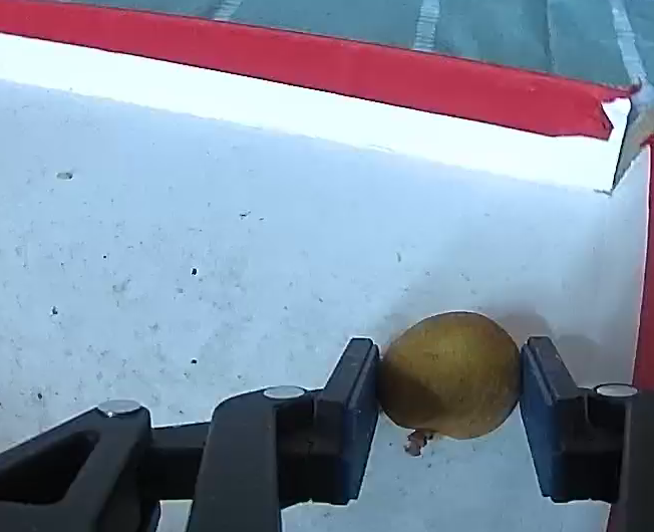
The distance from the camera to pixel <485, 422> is 139 millimeters.
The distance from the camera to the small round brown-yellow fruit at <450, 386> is 132 millimeters.
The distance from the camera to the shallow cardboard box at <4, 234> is 212 millimeters.
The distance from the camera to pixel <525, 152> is 216 millimeters.
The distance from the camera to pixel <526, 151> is 216 millimeters.
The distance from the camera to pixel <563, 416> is 98 millimeters.
